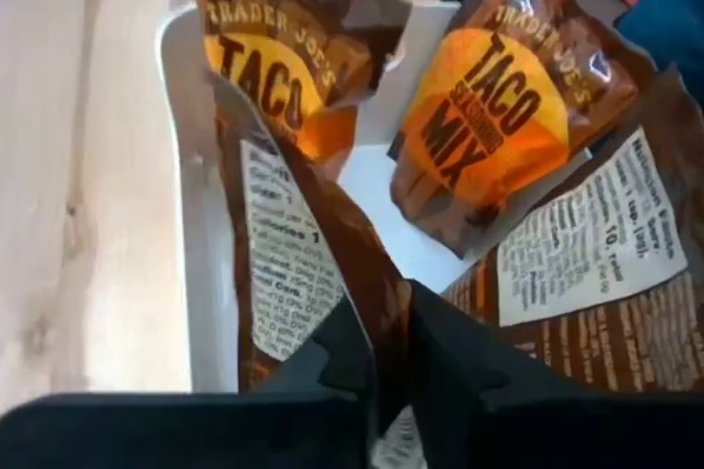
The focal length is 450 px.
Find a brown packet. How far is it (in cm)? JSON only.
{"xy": [536, 76], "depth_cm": 14.7}
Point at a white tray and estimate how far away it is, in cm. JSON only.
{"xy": [365, 180], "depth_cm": 22.9}
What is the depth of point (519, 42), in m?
0.151
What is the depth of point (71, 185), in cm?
19.9
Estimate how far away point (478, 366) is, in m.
0.063
